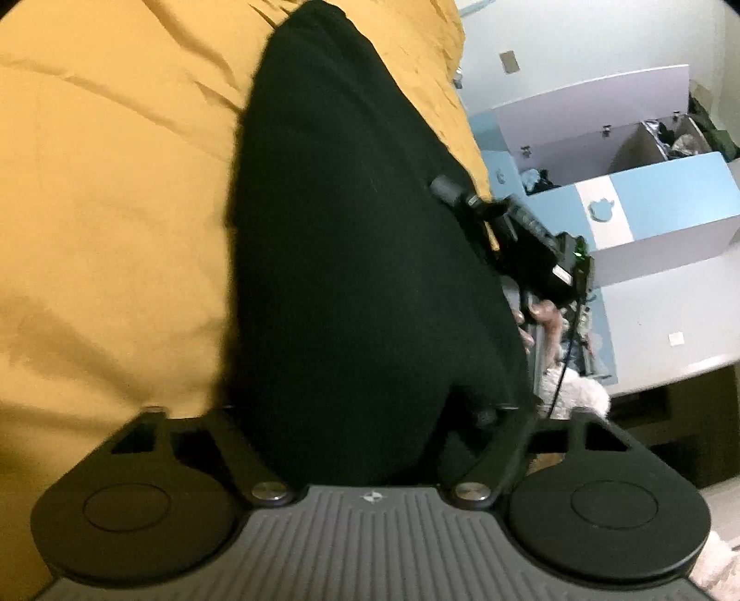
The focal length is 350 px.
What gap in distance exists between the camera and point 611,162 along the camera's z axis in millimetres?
1801

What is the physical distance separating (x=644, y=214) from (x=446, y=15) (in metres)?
1.37

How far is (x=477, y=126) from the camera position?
79.73 inches

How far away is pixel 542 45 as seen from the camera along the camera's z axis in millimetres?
1473

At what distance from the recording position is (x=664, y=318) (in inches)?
63.31

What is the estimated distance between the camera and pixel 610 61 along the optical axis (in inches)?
55.19

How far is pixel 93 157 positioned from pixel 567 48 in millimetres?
2443

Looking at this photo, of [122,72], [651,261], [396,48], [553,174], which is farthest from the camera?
[553,174]

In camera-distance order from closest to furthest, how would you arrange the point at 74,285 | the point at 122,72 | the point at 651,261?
the point at 74,285 → the point at 122,72 → the point at 651,261

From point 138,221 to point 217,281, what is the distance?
0.05m

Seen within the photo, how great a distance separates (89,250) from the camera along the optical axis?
9.8cm

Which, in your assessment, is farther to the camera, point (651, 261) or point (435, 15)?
point (651, 261)

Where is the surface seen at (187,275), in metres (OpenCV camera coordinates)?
(-0.083, -0.015, 0.140)

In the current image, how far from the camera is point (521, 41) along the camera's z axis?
4.855 ft

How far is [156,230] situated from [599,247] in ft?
5.93

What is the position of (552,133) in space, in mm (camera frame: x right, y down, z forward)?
(1081, -1062, 1689)

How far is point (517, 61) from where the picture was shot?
63.82 inches

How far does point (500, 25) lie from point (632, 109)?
3.041 feet

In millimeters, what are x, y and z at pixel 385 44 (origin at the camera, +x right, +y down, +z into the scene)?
(24, -511, 525)

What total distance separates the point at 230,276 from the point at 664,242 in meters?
2.03

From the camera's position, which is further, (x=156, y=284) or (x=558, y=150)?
(x=558, y=150)

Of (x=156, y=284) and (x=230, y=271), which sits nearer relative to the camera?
(x=156, y=284)

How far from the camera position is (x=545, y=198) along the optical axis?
1.62 metres
